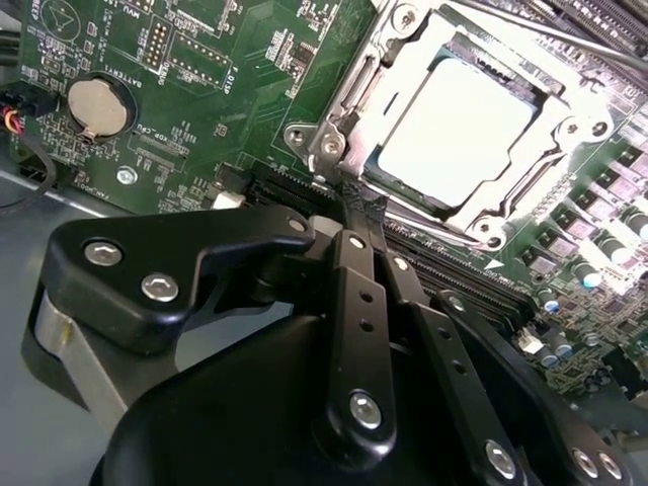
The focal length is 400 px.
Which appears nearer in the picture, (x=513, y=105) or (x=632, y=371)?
(x=513, y=105)

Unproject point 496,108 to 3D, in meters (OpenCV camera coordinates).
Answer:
(0.058, -0.044, 0.133)

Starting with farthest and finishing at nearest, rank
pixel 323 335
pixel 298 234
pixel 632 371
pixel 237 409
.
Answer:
pixel 632 371 > pixel 298 234 > pixel 323 335 > pixel 237 409

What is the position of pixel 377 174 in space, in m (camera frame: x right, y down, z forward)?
(0.021, -0.025, 0.152)

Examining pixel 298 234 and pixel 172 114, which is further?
pixel 172 114

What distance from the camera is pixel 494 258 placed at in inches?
6.91

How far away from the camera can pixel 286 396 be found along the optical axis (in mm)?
68

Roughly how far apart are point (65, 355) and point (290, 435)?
45mm

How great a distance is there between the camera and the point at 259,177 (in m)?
0.151

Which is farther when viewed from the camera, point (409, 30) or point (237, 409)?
point (409, 30)

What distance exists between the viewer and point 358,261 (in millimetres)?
109

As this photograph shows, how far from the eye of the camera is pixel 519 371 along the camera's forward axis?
0.097 meters

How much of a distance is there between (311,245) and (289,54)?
0.067 metres

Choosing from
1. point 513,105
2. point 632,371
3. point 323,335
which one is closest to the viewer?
point 323,335

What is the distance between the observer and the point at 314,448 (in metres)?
0.062

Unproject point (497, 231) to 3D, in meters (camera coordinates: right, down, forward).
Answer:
(0.072, -0.004, 0.165)

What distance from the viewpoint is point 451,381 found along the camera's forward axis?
0.251 ft

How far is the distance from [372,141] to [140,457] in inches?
4.63

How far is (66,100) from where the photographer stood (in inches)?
5.65

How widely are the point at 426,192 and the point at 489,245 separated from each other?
0.143ft

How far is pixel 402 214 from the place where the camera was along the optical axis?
163mm

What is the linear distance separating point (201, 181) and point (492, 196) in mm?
113

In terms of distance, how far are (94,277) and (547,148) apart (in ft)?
0.487
